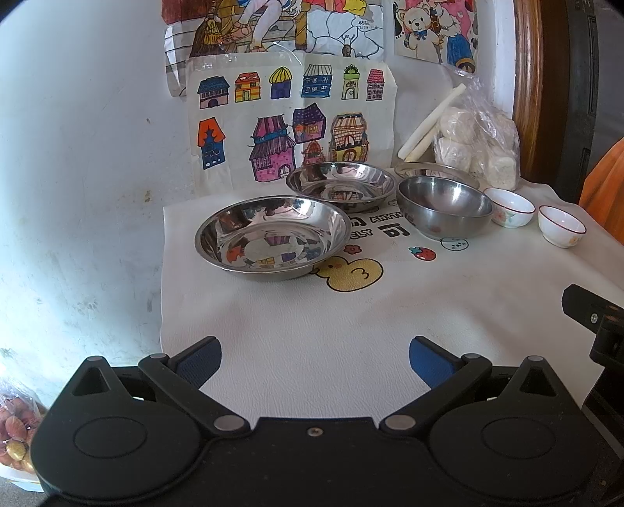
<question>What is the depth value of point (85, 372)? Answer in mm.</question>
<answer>68 millimeters.</answer>
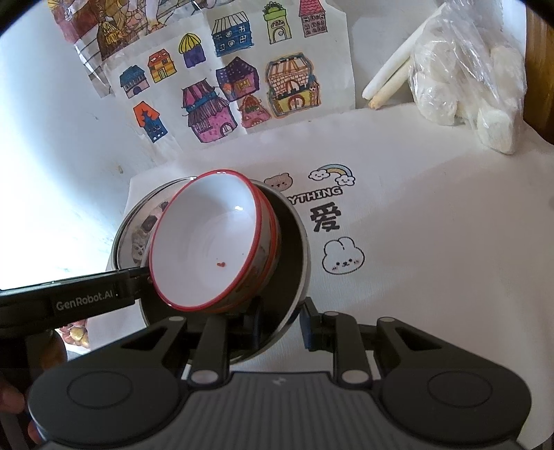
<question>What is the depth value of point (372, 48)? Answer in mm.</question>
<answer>294 millimeters.</answer>
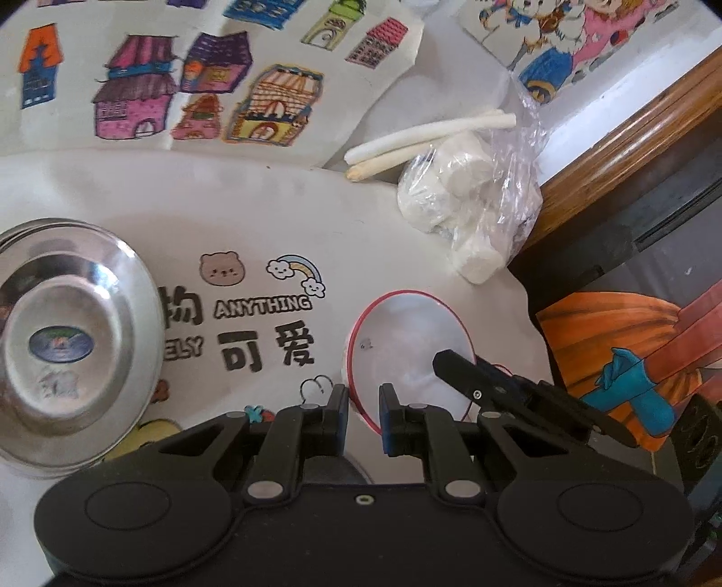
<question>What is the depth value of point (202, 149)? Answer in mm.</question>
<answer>284 millimeters.</answer>
